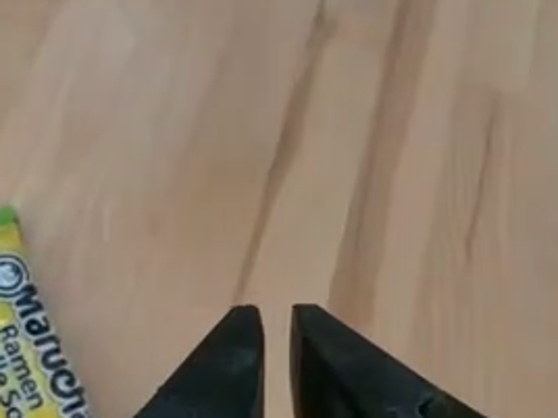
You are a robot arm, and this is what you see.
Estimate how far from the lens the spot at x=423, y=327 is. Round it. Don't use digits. Thirty-six centimetres.
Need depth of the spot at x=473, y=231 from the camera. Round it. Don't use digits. Thirty-nine centimetres.
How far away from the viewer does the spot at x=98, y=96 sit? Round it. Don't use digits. Thirty-five centimetres.
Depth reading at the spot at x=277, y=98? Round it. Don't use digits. Thirty-eight centimetres.
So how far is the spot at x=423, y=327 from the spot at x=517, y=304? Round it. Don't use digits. Six centimetres.
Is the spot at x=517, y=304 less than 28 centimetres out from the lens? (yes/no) No.
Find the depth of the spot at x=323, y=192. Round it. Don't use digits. Thirty-seven centimetres.
